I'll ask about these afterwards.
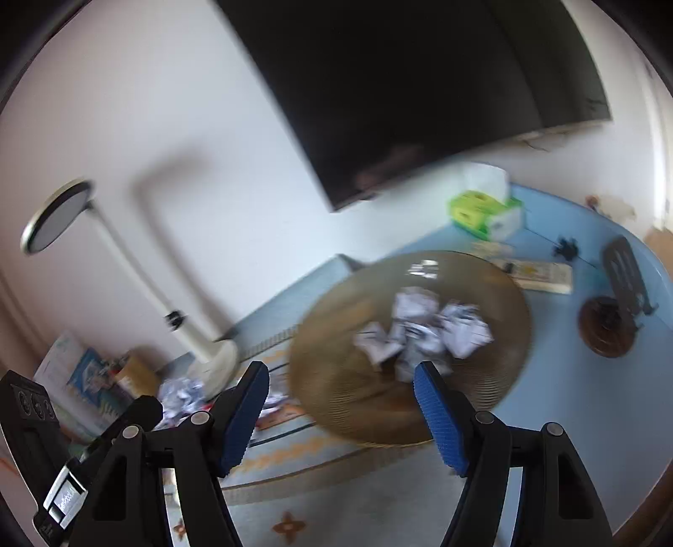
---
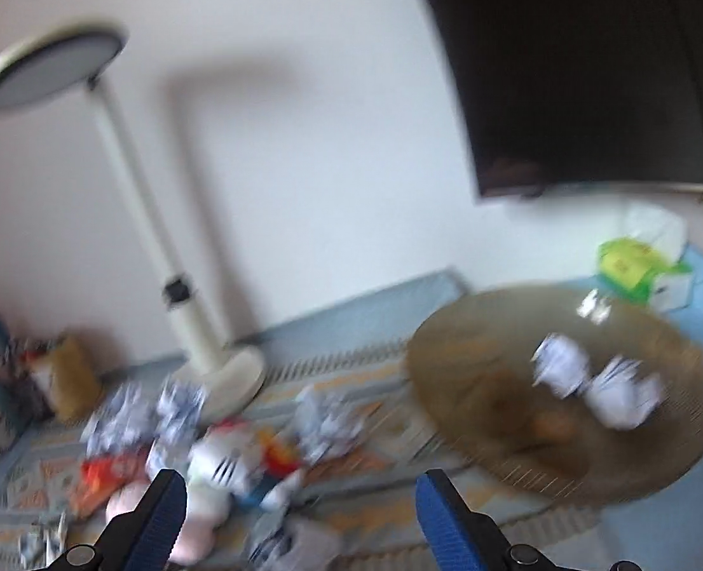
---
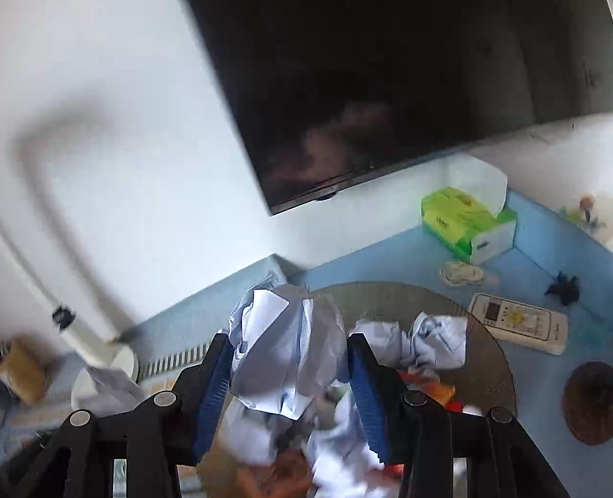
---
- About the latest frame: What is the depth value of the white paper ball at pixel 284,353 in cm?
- 11 cm
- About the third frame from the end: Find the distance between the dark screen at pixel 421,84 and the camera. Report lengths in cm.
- 27 cm
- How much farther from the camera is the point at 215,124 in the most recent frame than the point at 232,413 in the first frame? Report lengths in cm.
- 27 cm
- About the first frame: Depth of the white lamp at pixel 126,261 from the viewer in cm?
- 34 cm
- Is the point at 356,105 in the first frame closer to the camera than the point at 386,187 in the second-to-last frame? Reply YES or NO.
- YES
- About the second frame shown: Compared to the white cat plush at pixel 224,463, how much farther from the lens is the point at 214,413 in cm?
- 13 cm
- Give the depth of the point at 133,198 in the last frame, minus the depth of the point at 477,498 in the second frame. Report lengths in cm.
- 11 cm
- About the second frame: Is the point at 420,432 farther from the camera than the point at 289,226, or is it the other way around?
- the point at 289,226
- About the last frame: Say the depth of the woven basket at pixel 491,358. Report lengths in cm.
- 19 cm
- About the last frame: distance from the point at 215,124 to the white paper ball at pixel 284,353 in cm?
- 33 cm
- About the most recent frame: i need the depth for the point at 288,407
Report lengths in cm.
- 11 cm
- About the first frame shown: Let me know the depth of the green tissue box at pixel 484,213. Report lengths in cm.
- 38 cm
